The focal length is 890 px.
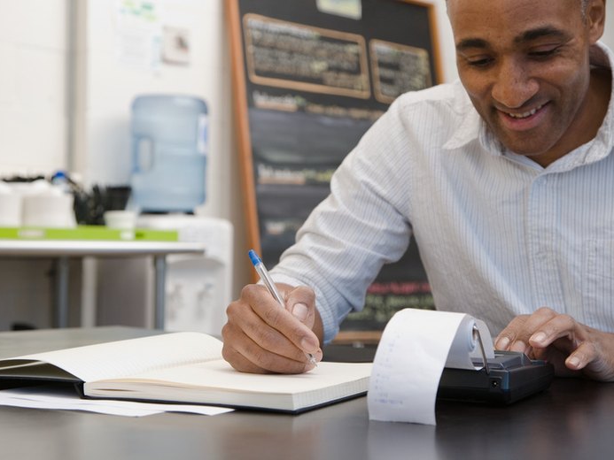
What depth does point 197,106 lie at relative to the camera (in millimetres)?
3350

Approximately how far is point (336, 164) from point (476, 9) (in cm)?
266

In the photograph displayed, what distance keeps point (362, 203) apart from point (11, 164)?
6.56 feet

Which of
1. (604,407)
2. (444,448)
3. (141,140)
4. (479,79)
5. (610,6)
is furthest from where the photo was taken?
(610,6)

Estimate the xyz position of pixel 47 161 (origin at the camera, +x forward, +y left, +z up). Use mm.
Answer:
(3208, 937, 248)

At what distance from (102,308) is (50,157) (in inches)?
22.8

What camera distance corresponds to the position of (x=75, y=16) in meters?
3.27

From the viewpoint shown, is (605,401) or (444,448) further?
(605,401)

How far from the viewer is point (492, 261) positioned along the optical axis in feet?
4.62

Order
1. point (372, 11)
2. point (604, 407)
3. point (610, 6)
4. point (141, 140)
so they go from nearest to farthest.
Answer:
1. point (604, 407)
2. point (141, 140)
3. point (372, 11)
4. point (610, 6)

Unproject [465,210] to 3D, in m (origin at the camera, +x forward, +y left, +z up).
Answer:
(1.45, -0.26, 0.03)

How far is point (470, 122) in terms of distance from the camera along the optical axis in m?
1.43

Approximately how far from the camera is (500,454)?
0.58 metres

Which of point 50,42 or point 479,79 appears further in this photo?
point 50,42

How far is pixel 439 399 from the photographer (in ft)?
2.57

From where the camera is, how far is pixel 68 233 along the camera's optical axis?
2.60 meters

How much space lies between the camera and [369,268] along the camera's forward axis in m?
1.46

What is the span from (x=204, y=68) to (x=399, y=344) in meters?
2.97

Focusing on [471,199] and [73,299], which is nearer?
[471,199]

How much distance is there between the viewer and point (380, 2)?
4.10 meters

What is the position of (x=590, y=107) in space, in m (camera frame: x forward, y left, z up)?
(1.38, -0.44, 0.19)

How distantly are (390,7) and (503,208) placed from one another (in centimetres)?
293

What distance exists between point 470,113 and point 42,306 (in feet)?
7.24
